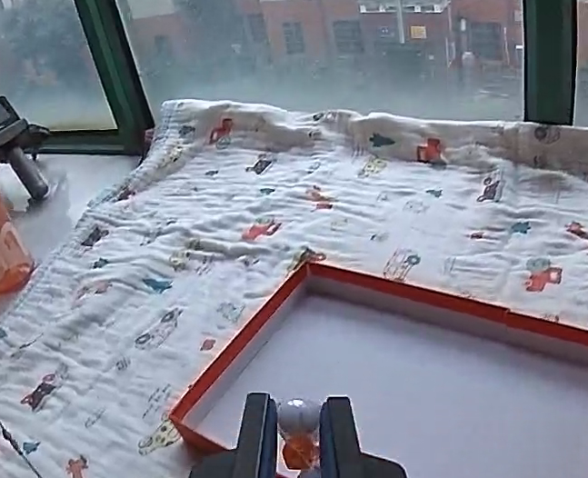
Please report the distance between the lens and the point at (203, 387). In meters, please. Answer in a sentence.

The camera is separated from the point at (203, 387) by 0.408 m.

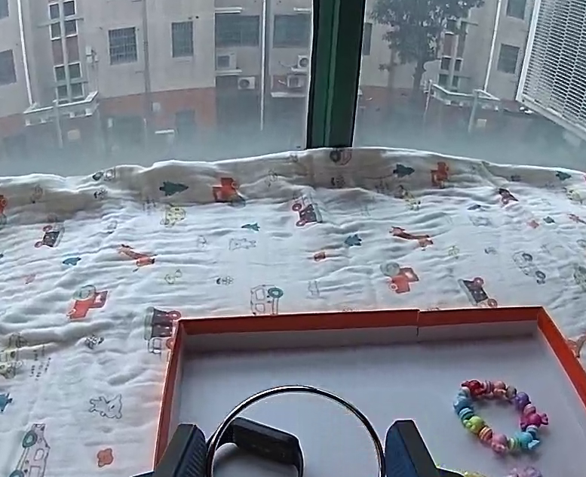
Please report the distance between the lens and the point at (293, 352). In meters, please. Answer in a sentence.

The camera is separated from the point at (293, 352) by 0.342 m.

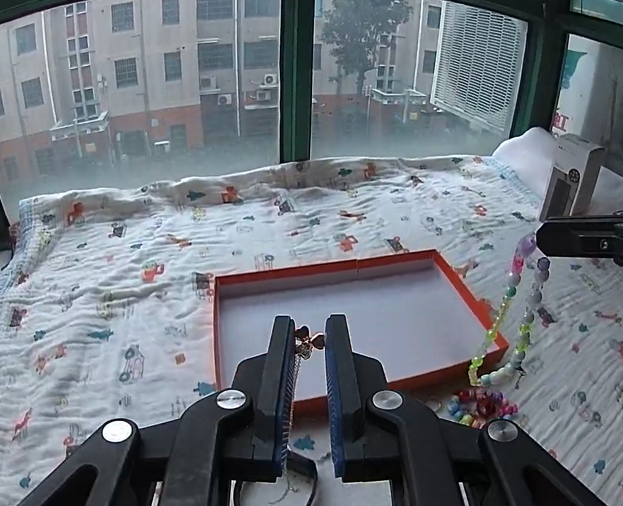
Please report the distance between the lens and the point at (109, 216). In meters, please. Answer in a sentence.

The camera is separated from the point at (109, 216) by 0.568 m.

